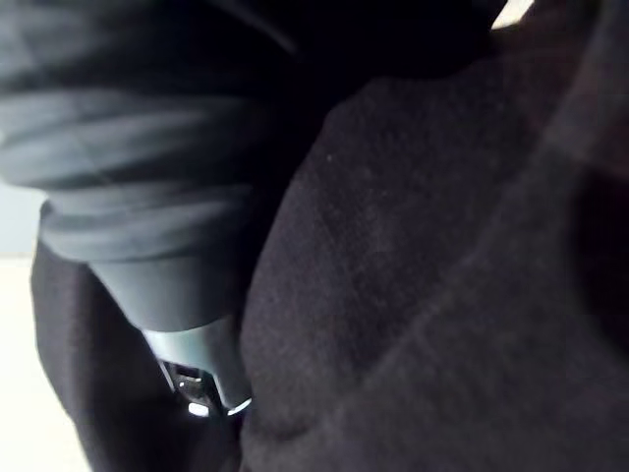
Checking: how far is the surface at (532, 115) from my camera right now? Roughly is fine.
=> About 8cm
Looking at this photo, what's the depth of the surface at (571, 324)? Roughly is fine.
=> About 7cm
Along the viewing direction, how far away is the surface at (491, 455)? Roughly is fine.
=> About 7cm
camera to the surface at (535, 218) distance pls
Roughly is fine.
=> About 8cm
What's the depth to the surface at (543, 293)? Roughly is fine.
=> About 7cm
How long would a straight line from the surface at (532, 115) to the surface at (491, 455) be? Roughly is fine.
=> About 9cm
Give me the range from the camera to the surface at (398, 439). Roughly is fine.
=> About 8cm
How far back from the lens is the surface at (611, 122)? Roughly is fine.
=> About 7cm
